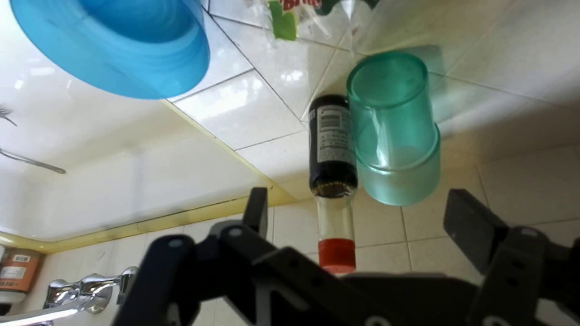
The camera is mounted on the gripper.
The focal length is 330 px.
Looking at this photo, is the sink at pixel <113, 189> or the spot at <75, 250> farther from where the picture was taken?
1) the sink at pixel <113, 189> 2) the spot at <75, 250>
2

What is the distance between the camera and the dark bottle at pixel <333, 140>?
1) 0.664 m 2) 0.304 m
2

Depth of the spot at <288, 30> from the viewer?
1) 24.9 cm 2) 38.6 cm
1

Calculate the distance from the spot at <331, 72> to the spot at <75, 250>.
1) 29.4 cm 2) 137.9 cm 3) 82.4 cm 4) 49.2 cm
3

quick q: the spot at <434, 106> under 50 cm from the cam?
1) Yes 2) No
1

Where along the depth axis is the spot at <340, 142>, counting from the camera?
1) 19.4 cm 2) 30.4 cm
2

